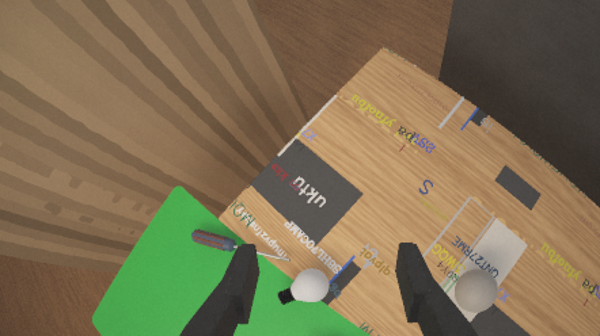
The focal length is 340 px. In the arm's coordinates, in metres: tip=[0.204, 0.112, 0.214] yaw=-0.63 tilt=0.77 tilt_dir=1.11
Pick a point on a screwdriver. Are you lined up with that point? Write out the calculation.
Screwdriver: at (224, 243)
Where the gripper would land if it went straight down: (356, 270)
Gap right in the image ≈ -0.130 m
Gap up in the image ≈ 0.026 m
Image right, in the arm's axes = (cos(yaw), sin(yaw)) = (cos(-0.63), sin(-0.63)) = (0.808, -0.589)
Image up, in the arm's axes = (-sin(yaw), cos(yaw)) = (0.589, 0.808)
Move = gap right · image right + gap up · image up = -0.130 · (0.808, -0.589) + 0.026 · (0.589, 0.808) = (-0.090, 0.098) m
Target = tip + move = (0.204, 0.112) + (-0.090, 0.098) = (0.114, 0.210) m
Distance to move = √((-0.090)² + 0.098²) = 0.133 m
Lined up (within 0.02 m)? 0.133 ≥ 0.02, so no
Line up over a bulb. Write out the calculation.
Bulb: at (306, 287)
Where the gripper would land if it went straight down: (356, 270)
Gap right in the image ≈ -0.042 m
Gap up in the image ≈ -0.016 m
Image right, in the arm's axes = (cos(yaw), sin(yaw)) = (cos(-0.63), sin(-0.63)) = (0.808, -0.589)
Image up, in the arm's axes = (-sin(yaw), cos(yaw)) = (0.589, 0.808)
Move = gap right · image right + gap up · image up = -0.042 · (0.808, -0.589) + (-0.016) · (0.589, 0.808) = (-0.043, 0.012) m
Target = tip + move = (0.204, 0.112) + (-0.043, 0.012) = (0.161, 0.124) m
Distance to move = √((-0.043)² + 0.012²) = 0.045 m
Lined up to begin with (within 0.02 m)? 0.045 ≥ 0.02, so no
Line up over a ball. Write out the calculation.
Ball: at (475, 290)
Where the gripper would land if it went straight down: (356, 270)
Gap right in the image ≈ 0.103 m
Gap up in the image ≈ -0.025 m
Image right, in the arm's axes = (cos(yaw), sin(yaw)) = (cos(-0.63), sin(-0.63)) = (0.808, -0.589)
Image up, in the arm's axes = (-sin(yaw), cos(yaw)) = (0.589, 0.808)
Move = gap right · image right + gap up · image up = 0.103 · (0.808, -0.589) + (-0.025) · (0.589, 0.808) = (0.068, -0.081) m
Target = tip + move = (0.204, 0.112) + (0.068, -0.081) = (0.272, 0.031) m
Distance to move = √(0.068² + (-0.081)²) = 0.106 m
Lined up to begin with (within 0.02 m)? 0.106 ≥ 0.02, so no
